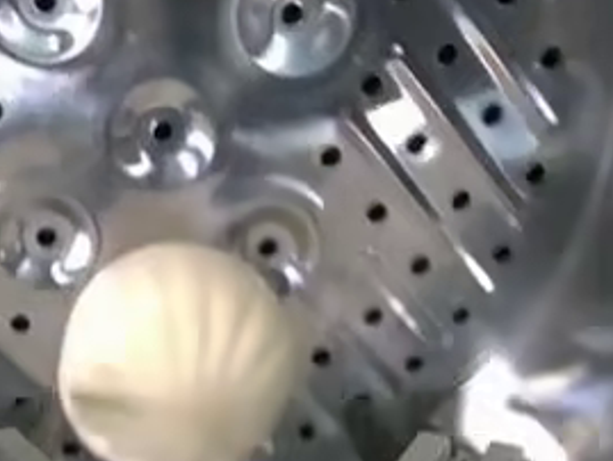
Quick one: depth of pixel [566, 275]? Roughly is fine. about 0.26 meters
What's the depth to pixel [415, 379]? Roughly is fine. about 0.28 meters
how far apart pixel [486, 17] and pixel [304, 217]
Roughly is fine. about 0.08 meters
What distance separates pixel [486, 17] from the camera? Roughly is fine. about 0.24 meters
How far away from the viewer does pixel [304, 217] sit? Roughly is fine. about 0.25 meters
